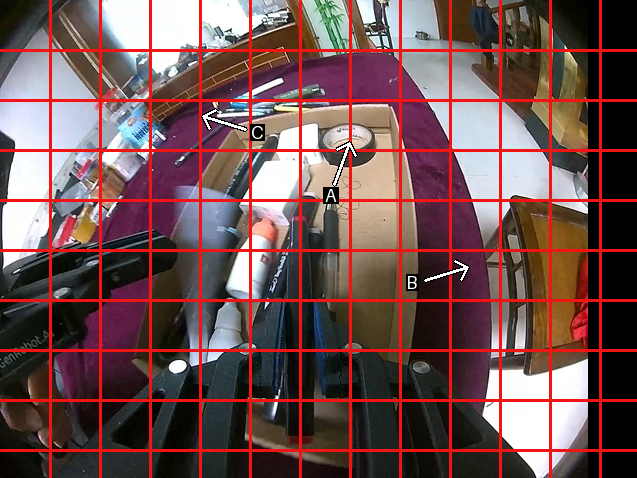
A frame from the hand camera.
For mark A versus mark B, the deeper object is mark A.
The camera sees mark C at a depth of 0.446 metres.
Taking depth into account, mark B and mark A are 0.177 metres apart.
